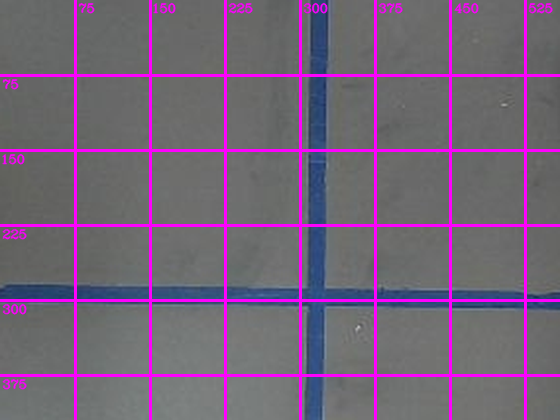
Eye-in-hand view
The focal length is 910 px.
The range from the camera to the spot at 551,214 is 20 inches.
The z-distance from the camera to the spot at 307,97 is 20 inches.
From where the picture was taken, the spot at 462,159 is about 20 inches away.
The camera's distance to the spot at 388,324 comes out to 20 inches.
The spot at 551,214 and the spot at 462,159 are 2 inches apart.
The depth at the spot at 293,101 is 20 inches.
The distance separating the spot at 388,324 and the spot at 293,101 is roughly 5 inches.
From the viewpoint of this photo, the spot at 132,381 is 20 inches away.
